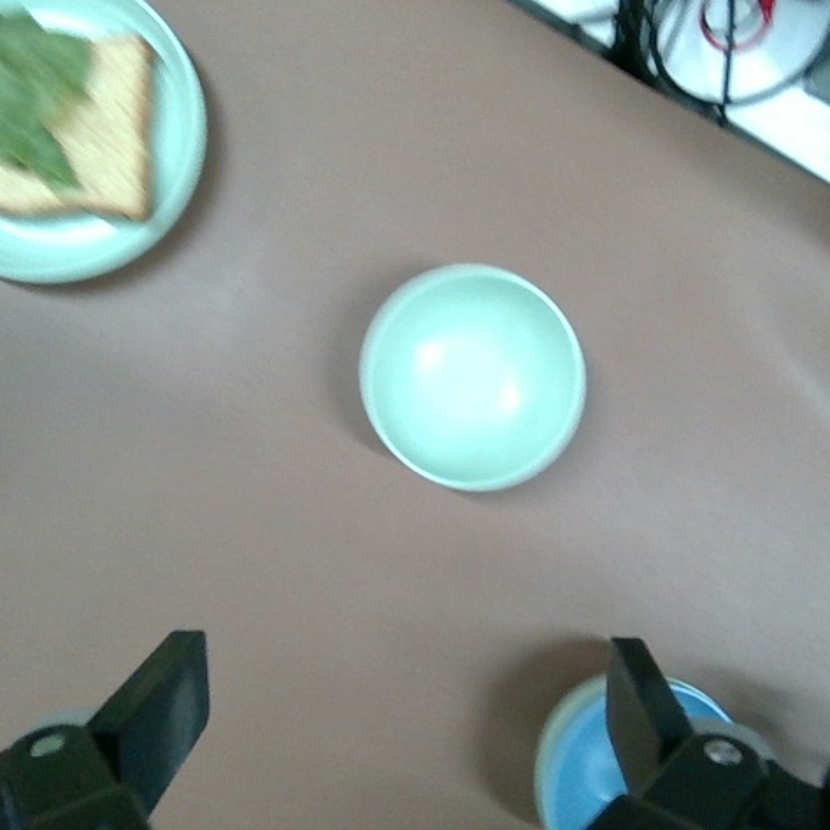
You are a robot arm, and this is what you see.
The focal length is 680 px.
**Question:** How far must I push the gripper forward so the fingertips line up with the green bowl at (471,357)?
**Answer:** about 305mm

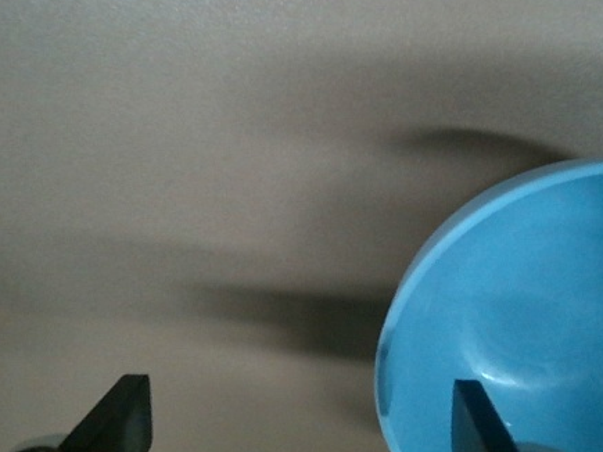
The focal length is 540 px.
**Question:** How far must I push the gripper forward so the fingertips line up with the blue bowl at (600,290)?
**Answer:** about 32mm

